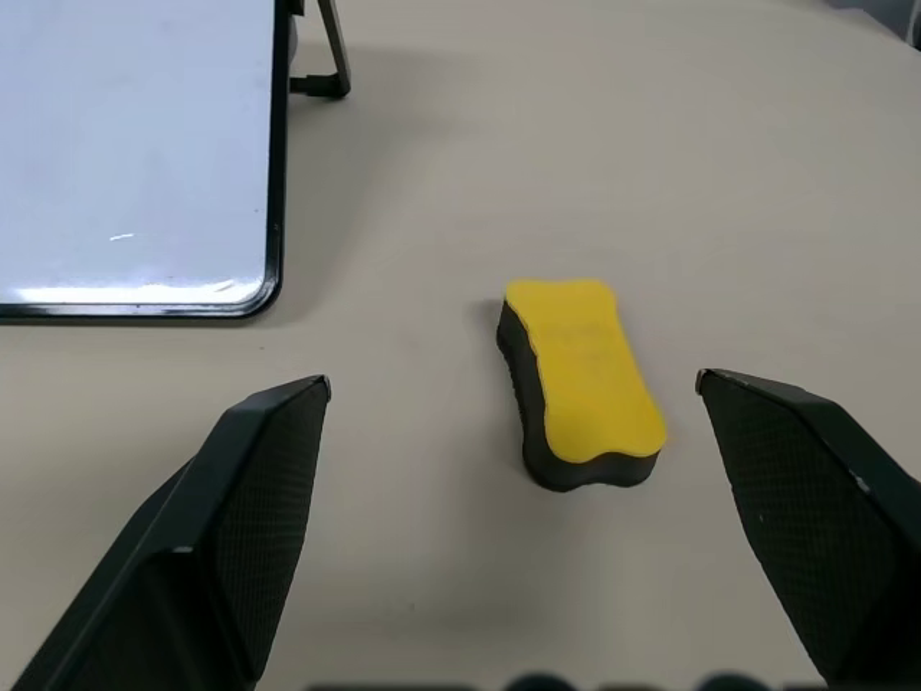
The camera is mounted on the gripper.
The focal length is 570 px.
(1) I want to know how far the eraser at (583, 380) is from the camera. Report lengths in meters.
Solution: about 0.162 meters
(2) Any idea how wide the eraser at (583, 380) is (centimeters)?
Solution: about 3.7 centimeters
